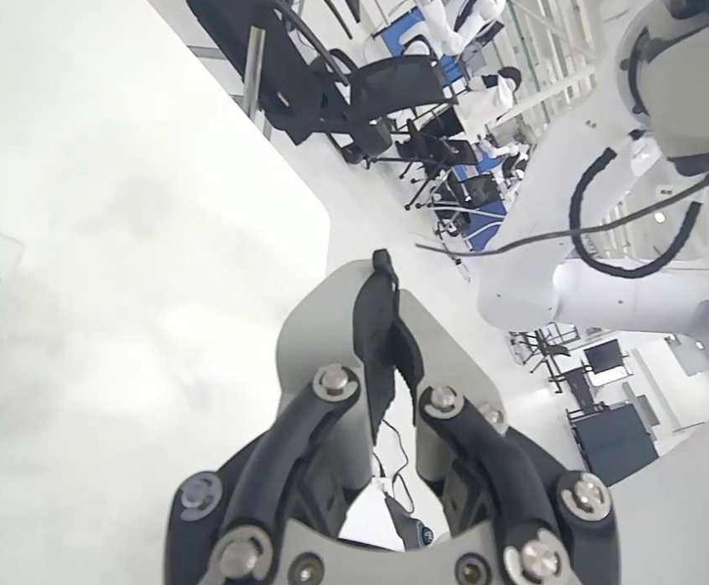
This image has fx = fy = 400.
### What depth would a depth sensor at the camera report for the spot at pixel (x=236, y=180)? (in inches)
19.1

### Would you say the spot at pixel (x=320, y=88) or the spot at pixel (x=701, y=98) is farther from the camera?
spot at pixel (x=320, y=88)

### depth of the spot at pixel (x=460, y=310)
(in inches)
150.0

